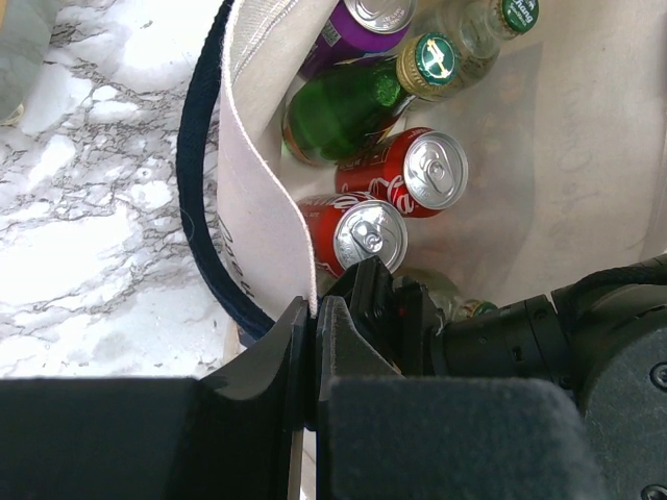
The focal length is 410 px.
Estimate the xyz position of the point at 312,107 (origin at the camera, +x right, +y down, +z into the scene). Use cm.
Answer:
(-1.7, -10.1, 27.9)

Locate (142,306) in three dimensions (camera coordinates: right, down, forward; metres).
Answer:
(-0.157, 0.041, 0.327)

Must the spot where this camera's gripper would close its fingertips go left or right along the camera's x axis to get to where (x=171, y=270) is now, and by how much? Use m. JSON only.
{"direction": "left", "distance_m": 0.128}

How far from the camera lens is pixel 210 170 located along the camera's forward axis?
329 mm

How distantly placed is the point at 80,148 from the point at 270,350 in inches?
11.45

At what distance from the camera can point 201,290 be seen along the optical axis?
343 millimetres

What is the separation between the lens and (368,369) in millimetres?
82

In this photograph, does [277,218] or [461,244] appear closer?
[277,218]

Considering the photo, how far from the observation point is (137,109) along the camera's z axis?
313mm

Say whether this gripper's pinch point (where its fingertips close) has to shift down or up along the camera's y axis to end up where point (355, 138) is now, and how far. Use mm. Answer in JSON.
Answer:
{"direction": "up", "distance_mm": 95}

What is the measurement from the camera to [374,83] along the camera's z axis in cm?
22.8

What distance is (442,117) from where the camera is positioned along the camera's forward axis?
366 millimetres

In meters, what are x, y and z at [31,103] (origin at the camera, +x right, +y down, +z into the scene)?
(-0.218, -0.108, 0.288)

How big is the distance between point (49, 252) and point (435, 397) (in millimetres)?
347

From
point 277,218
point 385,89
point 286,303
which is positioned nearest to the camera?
point 277,218

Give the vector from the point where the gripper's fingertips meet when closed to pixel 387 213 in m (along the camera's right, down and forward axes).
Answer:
(0.040, -0.047, 0.121)

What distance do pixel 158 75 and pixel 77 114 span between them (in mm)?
66

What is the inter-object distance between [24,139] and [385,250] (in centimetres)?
26.7

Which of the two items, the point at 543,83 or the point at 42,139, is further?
the point at 42,139

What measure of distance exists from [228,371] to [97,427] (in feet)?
0.168

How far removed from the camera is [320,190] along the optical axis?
0.368 meters

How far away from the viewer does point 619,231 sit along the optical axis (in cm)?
23.8

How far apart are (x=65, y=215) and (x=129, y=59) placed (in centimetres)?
12.7

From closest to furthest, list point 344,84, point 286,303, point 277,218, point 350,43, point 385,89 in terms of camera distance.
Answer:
point 277,218 < point 286,303 < point 385,89 < point 344,84 < point 350,43

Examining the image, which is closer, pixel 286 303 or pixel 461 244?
pixel 286 303

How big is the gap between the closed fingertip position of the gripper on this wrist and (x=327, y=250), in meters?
0.115

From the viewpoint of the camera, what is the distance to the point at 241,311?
0.180 meters
